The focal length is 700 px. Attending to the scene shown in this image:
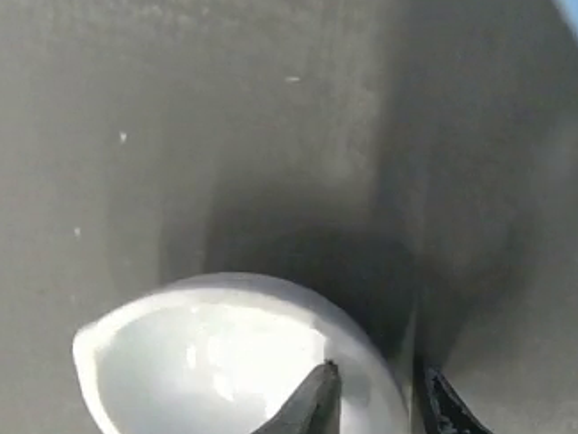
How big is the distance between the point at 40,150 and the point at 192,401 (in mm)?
62

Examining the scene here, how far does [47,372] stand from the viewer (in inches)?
7.37

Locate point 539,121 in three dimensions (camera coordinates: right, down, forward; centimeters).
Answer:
(4.3, -1.6, 11.7)

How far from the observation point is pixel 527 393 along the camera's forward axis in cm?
14.0

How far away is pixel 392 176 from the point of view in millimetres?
131

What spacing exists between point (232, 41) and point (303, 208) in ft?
0.11

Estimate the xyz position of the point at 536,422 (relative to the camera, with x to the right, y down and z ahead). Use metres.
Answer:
(0.053, 0.044, 0.142)

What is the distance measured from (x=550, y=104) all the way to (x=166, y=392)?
0.10 m

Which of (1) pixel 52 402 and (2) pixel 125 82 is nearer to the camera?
(2) pixel 125 82

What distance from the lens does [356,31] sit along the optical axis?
0.401 ft

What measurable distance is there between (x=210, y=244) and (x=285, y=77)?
41mm

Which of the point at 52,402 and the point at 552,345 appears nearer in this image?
the point at 552,345

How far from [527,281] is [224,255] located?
63 mm

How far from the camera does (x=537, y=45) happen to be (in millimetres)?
112

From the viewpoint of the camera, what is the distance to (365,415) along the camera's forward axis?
139mm

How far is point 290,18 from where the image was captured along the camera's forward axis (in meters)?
0.12

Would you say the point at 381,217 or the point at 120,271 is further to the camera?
the point at 120,271

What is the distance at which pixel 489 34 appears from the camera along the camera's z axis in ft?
0.38

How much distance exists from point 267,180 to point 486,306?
5.0 cm

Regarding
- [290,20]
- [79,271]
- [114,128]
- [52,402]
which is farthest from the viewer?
[52,402]

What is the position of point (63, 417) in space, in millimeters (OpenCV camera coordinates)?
(-60, 54, 193)

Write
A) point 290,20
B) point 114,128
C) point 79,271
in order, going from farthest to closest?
point 79,271, point 114,128, point 290,20

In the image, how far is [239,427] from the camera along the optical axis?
154 millimetres
